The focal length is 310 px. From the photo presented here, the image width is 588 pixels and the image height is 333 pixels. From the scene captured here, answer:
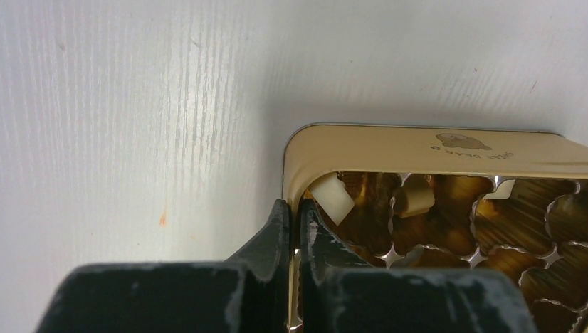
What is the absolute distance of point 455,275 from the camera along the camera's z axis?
0.033 meters

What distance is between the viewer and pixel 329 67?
0.515ft

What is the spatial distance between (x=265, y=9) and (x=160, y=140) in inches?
3.38

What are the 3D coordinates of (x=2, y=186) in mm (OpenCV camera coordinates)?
(-157, 11, 168)

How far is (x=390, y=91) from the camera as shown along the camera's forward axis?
16.5cm

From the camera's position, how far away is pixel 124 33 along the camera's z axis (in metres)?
0.143

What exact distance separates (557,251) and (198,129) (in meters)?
0.205

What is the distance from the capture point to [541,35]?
0.159 metres

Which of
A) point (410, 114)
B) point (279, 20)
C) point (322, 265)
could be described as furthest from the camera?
point (410, 114)

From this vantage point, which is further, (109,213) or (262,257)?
(109,213)

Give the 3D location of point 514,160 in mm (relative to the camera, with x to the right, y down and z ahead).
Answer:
(100, -3, 136)

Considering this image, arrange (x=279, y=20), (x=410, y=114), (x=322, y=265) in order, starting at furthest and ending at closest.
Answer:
(x=410, y=114) > (x=279, y=20) > (x=322, y=265)

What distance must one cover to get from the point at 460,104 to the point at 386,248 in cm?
9.1

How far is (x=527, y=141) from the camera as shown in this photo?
16.4 cm

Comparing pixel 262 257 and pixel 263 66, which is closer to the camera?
pixel 262 257

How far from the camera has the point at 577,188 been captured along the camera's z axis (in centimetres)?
15.5

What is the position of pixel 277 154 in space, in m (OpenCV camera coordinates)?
(-0.009, -0.007, 0.174)

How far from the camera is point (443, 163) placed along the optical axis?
0.128m

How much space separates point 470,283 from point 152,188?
0.175 metres

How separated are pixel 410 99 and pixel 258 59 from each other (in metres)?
0.084

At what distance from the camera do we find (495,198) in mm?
181

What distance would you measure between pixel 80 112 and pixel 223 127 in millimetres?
71
